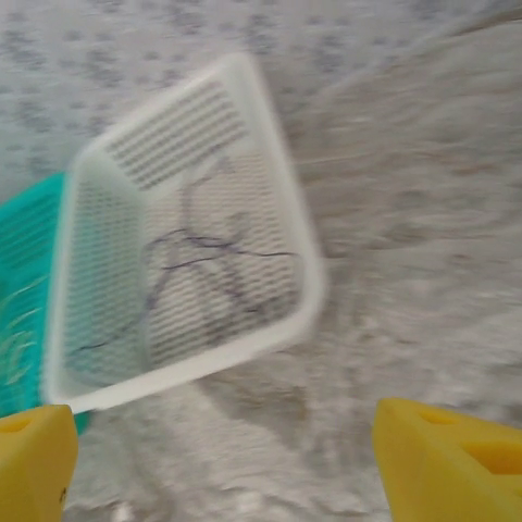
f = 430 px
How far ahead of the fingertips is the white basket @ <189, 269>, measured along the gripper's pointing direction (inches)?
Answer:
~14.5 in
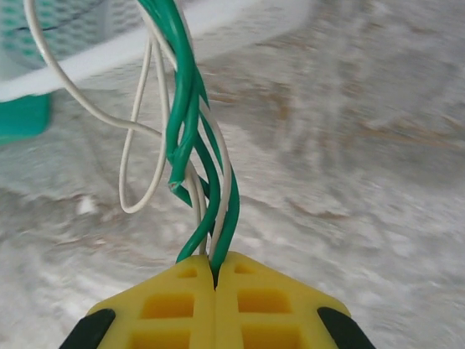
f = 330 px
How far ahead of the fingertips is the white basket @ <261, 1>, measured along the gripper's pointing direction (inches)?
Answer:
~3.6 in
